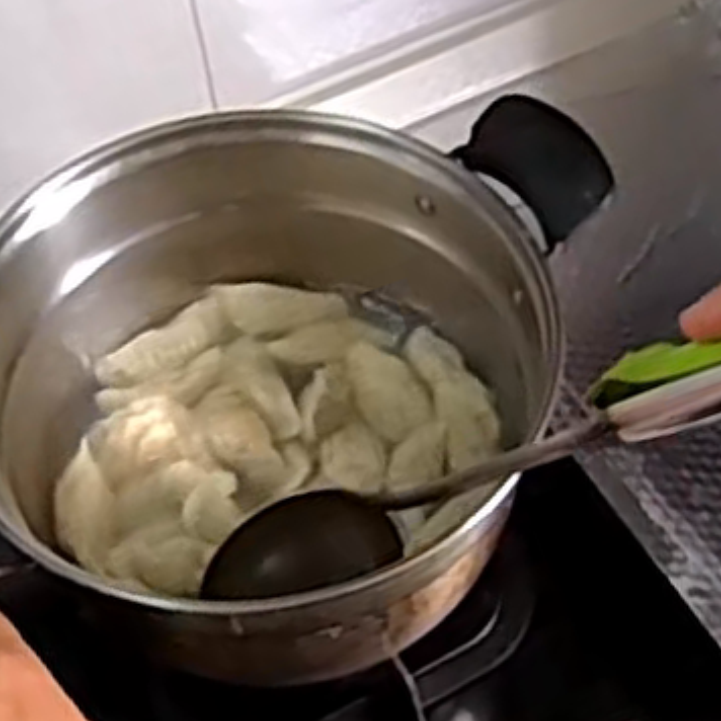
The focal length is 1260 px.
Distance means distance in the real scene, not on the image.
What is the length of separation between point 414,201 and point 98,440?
204 mm

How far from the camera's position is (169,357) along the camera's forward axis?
70.9 centimetres

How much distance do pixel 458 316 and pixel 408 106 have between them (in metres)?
0.35

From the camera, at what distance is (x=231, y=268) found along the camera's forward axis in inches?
29.14

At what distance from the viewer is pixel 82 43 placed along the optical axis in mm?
846

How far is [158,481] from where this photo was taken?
66.1 centimetres

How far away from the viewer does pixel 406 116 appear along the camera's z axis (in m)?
1.02

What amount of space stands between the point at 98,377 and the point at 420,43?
1.519 ft

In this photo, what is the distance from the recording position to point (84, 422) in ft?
2.27

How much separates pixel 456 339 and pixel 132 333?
0.575 feet

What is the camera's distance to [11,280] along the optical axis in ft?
1.99

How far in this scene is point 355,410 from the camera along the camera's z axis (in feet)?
2.24

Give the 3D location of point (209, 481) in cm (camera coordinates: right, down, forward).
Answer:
(-7.5, 6.2, 64.6)

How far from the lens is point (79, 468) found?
65.8cm

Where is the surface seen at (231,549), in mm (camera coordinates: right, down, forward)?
(-54, 80, 532)

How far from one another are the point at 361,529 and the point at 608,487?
0.28 metres

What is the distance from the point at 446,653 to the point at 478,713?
19.1cm

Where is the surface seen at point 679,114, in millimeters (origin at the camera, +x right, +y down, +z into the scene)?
(257, -195, 1036)
